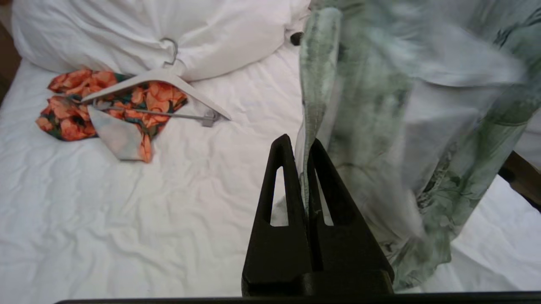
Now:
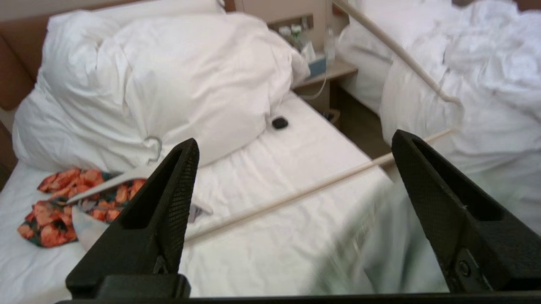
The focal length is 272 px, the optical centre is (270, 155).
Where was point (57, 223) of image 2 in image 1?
[75, 118]
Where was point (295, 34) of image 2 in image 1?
out of view
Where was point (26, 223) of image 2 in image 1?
[43, 116]
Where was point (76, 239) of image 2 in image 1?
[95, 134]
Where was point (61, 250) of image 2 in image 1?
[81, 144]
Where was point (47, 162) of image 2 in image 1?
[54, 61]
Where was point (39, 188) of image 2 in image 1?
[49, 87]
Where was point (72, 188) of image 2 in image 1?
[85, 87]
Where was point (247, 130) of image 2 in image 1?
[266, 41]
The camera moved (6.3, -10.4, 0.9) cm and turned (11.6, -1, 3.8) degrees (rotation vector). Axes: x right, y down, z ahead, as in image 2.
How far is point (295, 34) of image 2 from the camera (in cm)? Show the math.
Match in image 1: out of view, so can't triangulate
Depth by eye ≈ 166.2 cm
